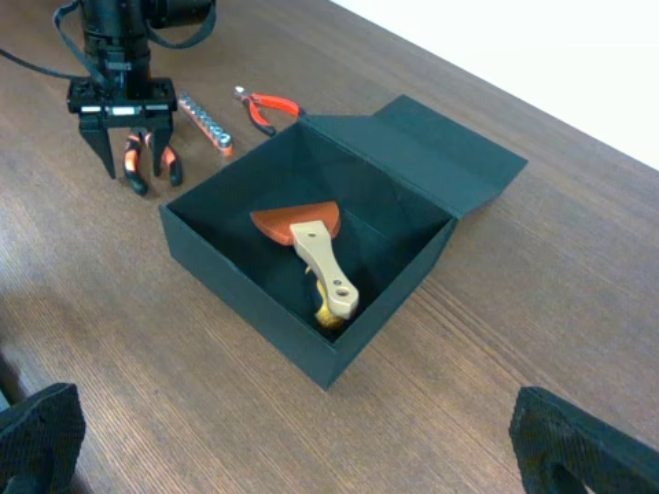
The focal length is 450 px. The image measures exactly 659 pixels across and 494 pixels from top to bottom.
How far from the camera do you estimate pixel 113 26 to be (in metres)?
0.378

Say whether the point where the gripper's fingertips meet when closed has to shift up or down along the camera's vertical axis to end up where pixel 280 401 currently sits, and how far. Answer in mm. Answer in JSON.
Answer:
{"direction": "down", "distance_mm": 95}

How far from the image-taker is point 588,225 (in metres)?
0.548

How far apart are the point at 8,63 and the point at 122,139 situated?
25.2 centimetres

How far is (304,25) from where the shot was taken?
765 millimetres

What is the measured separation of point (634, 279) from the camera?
0.506m

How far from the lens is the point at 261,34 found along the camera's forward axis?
28.76 inches

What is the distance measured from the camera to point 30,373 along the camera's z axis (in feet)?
1.163

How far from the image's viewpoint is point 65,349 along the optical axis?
1.219ft

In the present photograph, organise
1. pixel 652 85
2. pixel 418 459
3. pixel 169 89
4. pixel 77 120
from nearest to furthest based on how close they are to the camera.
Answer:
pixel 418 459 → pixel 169 89 → pixel 77 120 → pixel 652 85

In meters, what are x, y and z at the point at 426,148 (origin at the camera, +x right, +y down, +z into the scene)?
(0.125, -0.128, 0.590)

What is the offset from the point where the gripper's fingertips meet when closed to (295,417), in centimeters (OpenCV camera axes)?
(-2.1, 10.6, 27.0)

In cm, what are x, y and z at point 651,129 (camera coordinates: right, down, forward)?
(42.4, -15.6, 61.7)

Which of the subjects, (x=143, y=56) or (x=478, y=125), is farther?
(x=478, y=125)

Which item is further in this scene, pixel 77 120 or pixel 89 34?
pixel 77 120

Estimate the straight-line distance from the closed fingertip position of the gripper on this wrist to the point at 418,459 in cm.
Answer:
30.7

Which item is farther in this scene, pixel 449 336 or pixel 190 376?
pixel 449 336

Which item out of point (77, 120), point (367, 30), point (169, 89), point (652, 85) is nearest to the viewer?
point (169, 89)

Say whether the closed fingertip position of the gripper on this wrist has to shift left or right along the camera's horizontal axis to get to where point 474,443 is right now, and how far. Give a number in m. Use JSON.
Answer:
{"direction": "right", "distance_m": 0.125}

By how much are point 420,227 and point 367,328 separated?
131 mm

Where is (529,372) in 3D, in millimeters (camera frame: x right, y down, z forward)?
(181, 115, 419)

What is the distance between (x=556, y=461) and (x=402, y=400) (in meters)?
0.318

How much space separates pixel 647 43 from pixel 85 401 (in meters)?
0.733

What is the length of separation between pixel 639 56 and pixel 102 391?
0.716m

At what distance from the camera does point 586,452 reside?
0.074 meters

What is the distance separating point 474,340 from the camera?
0.432 m

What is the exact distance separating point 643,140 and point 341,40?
1.536 feet
